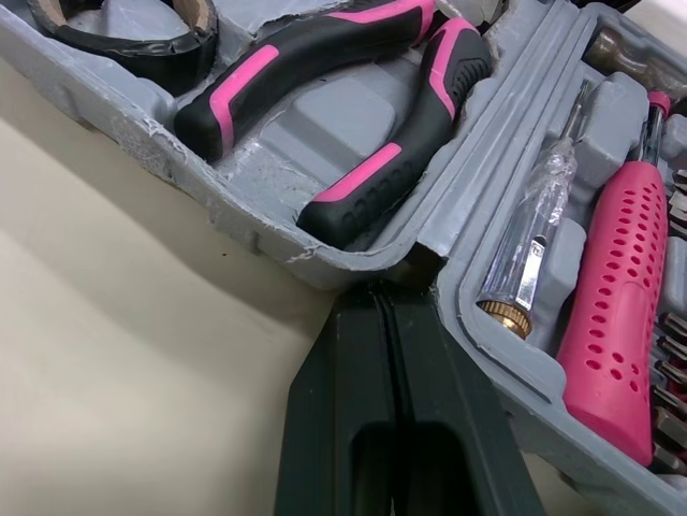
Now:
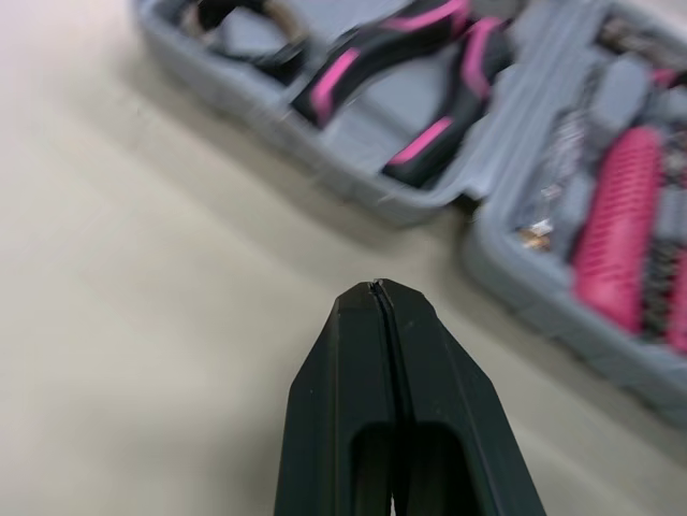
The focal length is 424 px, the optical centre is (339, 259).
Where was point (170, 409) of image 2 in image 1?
out of view
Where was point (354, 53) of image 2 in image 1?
[275, 50]
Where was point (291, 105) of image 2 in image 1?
[177, 116]
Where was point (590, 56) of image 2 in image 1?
[579, 74]
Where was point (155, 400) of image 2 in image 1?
out of view
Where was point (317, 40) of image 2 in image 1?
[230, 30]
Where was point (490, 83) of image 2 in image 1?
[462, 97]
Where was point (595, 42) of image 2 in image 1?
[582, 59]
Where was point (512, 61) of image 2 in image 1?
[487, 74]
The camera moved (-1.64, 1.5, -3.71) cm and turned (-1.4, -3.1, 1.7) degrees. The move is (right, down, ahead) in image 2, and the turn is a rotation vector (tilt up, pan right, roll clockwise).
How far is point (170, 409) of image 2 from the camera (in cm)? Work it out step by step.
Same point in image 1: out of view, so can't triangulate
Depth by eye ≈ 9.7 cm
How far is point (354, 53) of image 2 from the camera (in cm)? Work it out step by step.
Same point in image 1: (275, 50)
Lens distortion: small
Without the rotation = (275, 50) rotated by (1.4, 3.1, -1.7) degrees = (291, 40)
Disparity in x = 291 - 354 = -63 px
Pixels from centre = 291 - 339 = -48 px
Depth = (focal length * move right - pixels from centre * move ahead) / disparity = (424 * (-1.64) - (-48) * (-3.71)) / (-63) = (-695.36 - 178.08) / (-63) = -873.44 / (-63) = 13.9 cm
